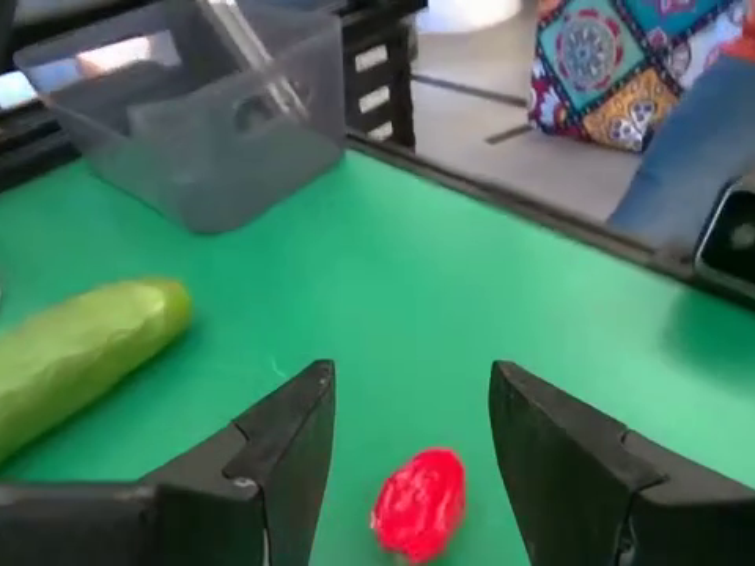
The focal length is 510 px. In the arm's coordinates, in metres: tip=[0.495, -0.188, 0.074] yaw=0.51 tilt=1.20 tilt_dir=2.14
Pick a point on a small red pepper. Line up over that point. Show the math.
Small red pepper: pixel (419, 500)
Going straight down, the gripper lands at: (433, 496)
Offset right in the image ≈ -0.004 m
Offset up in the image ≈ 0.000 m
Image right, in the arm's axes = (cos(yaw), sin(yaw)) = (cos(0.51), sin(0.51)) = (0.873, 0.488)
Image up, in the arm's axes = (-sin(yaw), cos(yaw)) = (-0.488, 0.873)
Move = offset right · image right + offset up · image up = -0.004 · (0.873, 0.488) + 0.000 · (-0.488, 0.873) = (-0.003, -0.002) m
New position = tip + move = (0.495, -0.188) + (-0.003, -0.002) = (0.492, -0.190) m
Length of the move = √((-0.003)² + (-0.002)²) = 0.004 m
Lined up before moving (within 0.02 m)? 0.004 < 0.02, so yes
